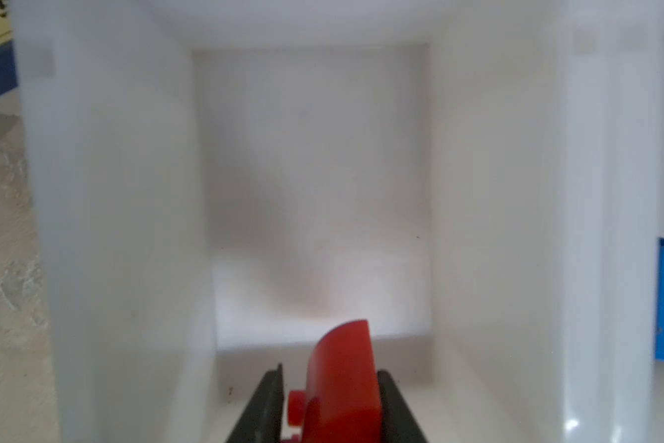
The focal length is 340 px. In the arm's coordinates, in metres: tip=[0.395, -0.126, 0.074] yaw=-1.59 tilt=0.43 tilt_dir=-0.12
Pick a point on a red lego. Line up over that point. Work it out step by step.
Red lego: at (342, 409)
Where the gripper would land: (328, 395)
Error right in the picture ≈ 0.002 m
Error up in the picture ≈ 0.010 m (measured in the arm's xy plane; from this camera angle, the point appears below the landing spot)
Picture right, in the arm's axes = (cos(yaw), sin(yaw)) = (cos(-1.59), sin(-1.59)) = (-0.019, -1.000)
Picture up, in the arm's axes = (-sin(yaw), cos(yaw)) = (1.000, -0.019)
Move = error right * picture right + error up * picture up = 0.002 * (-0.019, -1.000) + 0.010 * (1.000, -0.019) = (0.010, -0.002) m
New position = tip + move = (0.395, -0.126) + (0.010, -0.002) = (0.405, -0.128) m
Length of the move = sqrt(0.010^2 + (-0.002)^2) = 0.010 m
Lined up before moving (within 0.02 m)? 0.010 < 0.02, so yes
